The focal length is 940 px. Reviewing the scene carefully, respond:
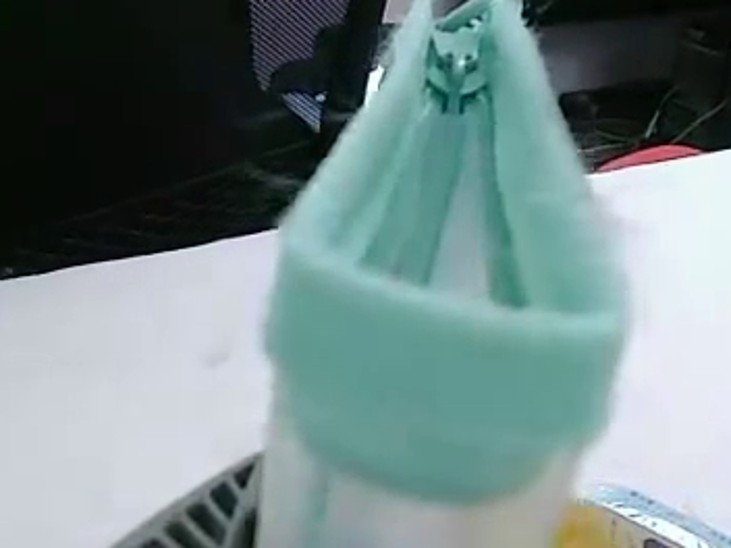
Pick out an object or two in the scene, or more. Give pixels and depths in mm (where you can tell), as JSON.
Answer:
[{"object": "zip slider", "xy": [459, 65]}, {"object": "small teal-and-white box", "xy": [678, 546], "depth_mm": 312}]

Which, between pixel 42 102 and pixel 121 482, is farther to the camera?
pixel 42 102

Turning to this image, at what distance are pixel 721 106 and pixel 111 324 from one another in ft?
6.61

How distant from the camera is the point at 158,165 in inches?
29.31

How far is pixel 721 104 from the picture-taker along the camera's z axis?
2.18 metres

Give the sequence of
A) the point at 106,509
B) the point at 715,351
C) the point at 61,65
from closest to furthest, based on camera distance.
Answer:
the point at 106,509, the point at 715,351, the point at 61,65

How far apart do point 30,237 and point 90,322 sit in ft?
1.08

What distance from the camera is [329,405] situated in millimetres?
76

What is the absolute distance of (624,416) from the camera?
1.281 feet

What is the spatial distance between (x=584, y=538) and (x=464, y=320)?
0.180ft

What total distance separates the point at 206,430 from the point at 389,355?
1.024 feet

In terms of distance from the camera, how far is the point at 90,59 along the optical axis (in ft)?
2.11

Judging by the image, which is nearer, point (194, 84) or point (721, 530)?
point (721, 530)

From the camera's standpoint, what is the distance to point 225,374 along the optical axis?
0.40 metres

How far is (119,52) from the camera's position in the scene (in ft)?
2.13

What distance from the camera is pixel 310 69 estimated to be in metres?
0.76

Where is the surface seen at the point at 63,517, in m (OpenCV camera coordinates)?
(-0.108, 0.087, 0.331)

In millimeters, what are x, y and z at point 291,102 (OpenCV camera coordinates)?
(-61, -141, 775)
